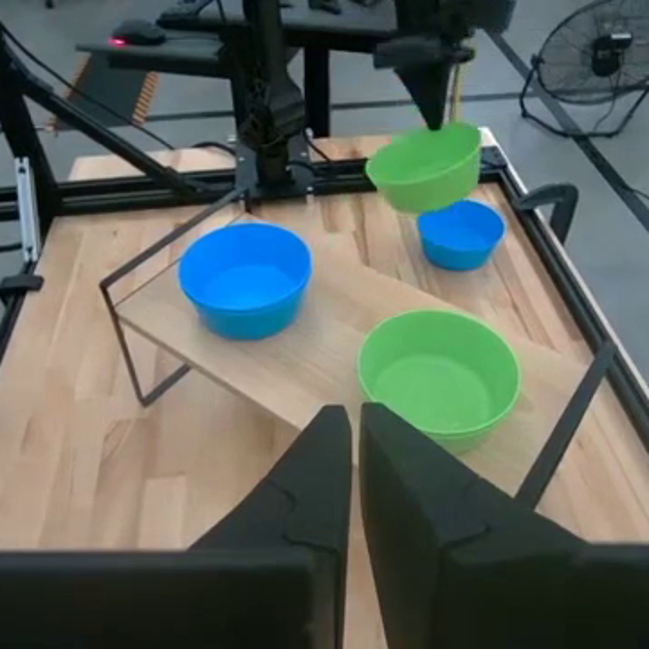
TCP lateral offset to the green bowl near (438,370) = right 10.1 centimetres
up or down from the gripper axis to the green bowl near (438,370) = down
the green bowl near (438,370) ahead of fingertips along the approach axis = 33.7 centimetres
